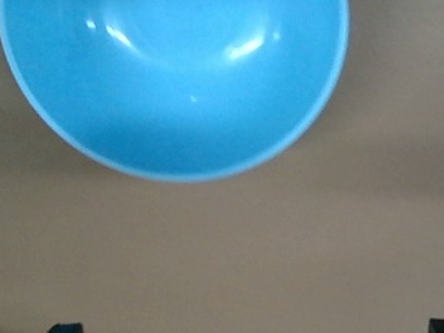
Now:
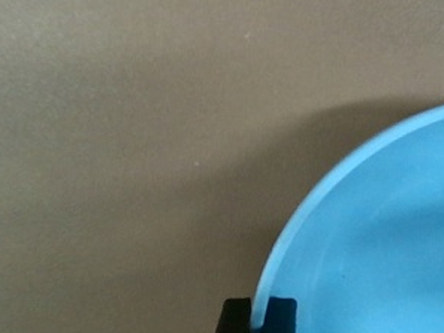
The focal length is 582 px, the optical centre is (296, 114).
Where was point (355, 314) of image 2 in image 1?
[136, 63]
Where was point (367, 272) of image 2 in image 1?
[150, 38]
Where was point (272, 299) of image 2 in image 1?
on the gripper
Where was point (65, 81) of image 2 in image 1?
out of view
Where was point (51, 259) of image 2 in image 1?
out of view
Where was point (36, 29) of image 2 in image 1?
out of view
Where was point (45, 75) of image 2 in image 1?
out of view
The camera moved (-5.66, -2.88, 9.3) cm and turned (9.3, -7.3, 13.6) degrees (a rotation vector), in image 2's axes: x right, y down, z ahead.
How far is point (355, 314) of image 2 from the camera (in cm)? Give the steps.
Match in image 1: (136, 63)
Lens distortion: small
Corrected for the turn = (136, 63) rotated by (-9.3, 7.3, -13.6) degrees = (216, 187)
Shift in x = 216 - 355 = -139 px
Pixels from centre = 216 - 296 = -80 px
Depth = (focal length * move right - pixels from centre * move ahead) / shift = (582 * (-5.66) - (-80) * 9.3) / (-139) = (-3294.12 - (-744)) / (-139) = -2550.12 / (-139) = 18.3 cm
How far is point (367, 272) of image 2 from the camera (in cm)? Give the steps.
Match in image 1: (150, 38)
Lens distortion: small
Corrected for the turn = (150, 38) rotated by (-9.3, 7.3, -13.6) degrees = (224, 160)
Shift in x = 224 - 367 = -143 px
Pixels from centre = 224 - 296 = -72 px
Depth = (focal length * move right - pixels from centre * move ahead) / shift = (582 * (-5.66) - (-72) * 9.3) / (-143) = (-3294.12 - (-669.6)) / (-143) = -2624.52 / (-143) = 18.4 cm
